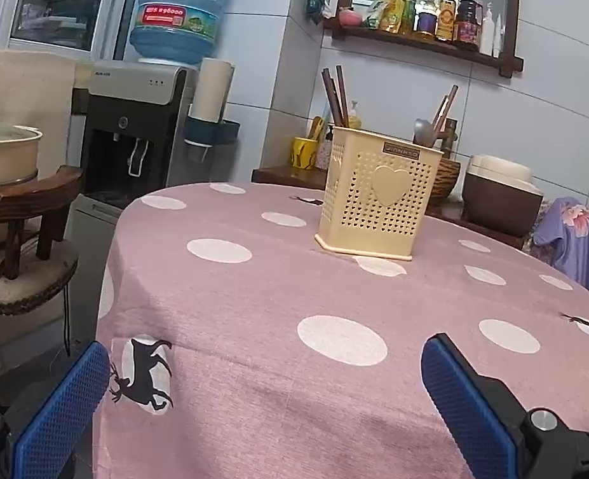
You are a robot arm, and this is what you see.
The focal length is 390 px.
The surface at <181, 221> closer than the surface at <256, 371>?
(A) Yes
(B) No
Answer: (B) No
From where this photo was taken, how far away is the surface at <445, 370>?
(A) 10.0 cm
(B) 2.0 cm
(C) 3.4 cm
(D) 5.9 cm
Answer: (A) 10.0 cm
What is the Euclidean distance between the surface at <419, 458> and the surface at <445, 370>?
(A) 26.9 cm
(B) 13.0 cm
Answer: (B) 13.0 cm
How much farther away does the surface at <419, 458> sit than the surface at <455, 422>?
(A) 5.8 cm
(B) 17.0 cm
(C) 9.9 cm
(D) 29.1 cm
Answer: (C) 9.9 cm
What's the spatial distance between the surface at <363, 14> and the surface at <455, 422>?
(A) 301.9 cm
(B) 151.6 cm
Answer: (B) 151.6 cm
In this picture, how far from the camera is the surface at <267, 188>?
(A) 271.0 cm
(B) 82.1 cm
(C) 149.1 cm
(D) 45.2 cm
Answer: (B) 82.1 cm
